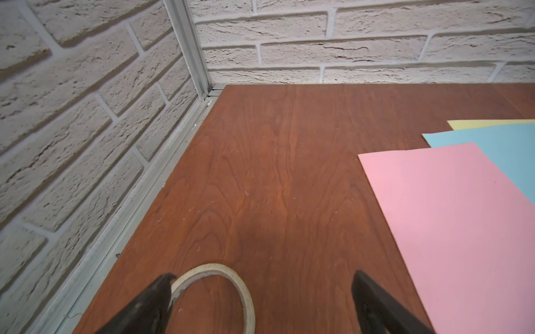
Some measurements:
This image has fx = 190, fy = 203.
* **the pink sheet at 449,231 distance from fingertips:** 216 mm
* **end effector tip to the tape roll at 213,267 distance:** 122 mm
